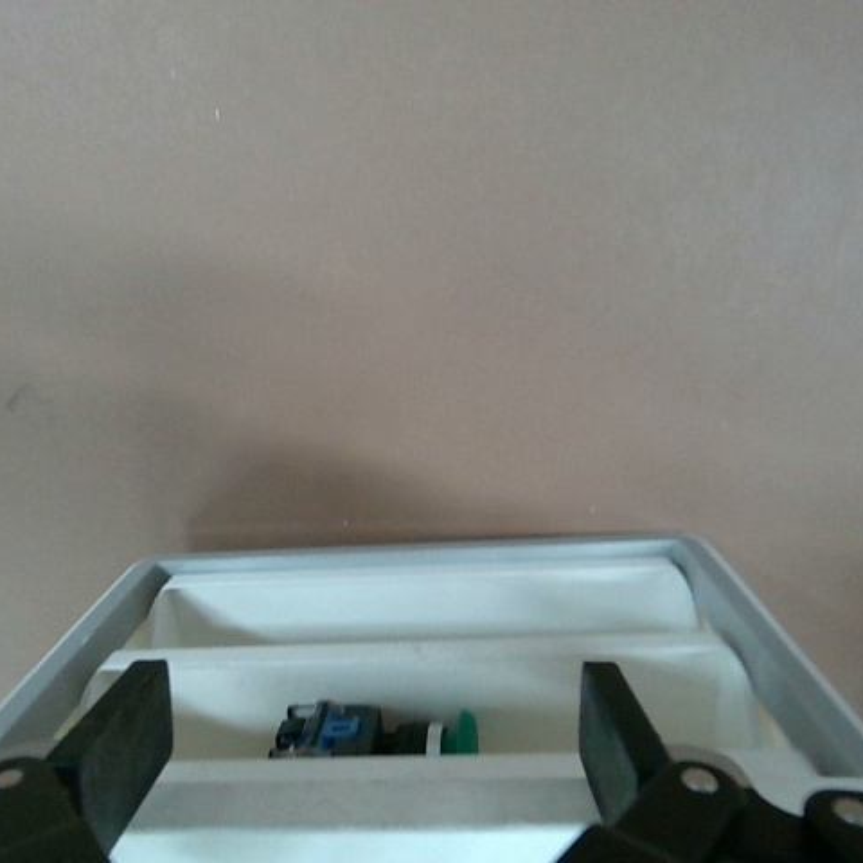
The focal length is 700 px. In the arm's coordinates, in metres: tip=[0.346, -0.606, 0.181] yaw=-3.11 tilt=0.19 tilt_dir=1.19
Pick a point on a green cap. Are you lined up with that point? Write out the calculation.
Green cap: at (462, 734)
Where the gripper would land: (426, 467)
Gap right in the image ≈ 0.019 m
Gap up in the image ≈ -0.075 m
Image right, in the arm's axes = (cos(yaw), sin(yaw)) = (cos(-3.11), sin(-3.11)) = (-1.000, -0.032)
Image up, in the arm's axes = (-sin(yaw), cos(yaw)) = (0.032, -1.000)
Move = gap right · image right + gap up · image up = 0.019 · (-1.000, -0.032) + (-0.075) · (0.032, -1.000) = (-0.021, 0.074) m
Goal = tip + move = (0.346, -0.606) + (-0.021, 0.074) = (0.325, -0.532) m
Length of the move = √((-0.021)² + 0.074²) = 0.077 m
Lined up (within 0.02 m)? 0.077 ≥ 0.02, so no
